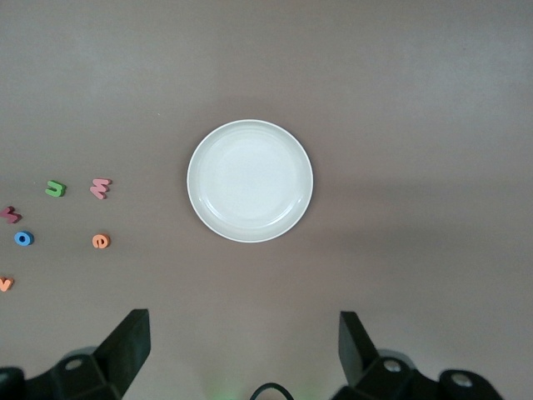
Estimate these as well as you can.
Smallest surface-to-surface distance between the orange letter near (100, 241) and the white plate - 162 millimetres
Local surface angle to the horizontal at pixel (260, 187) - 1°
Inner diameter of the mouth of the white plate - 188 millimetres
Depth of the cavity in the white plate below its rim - 19 millimetres
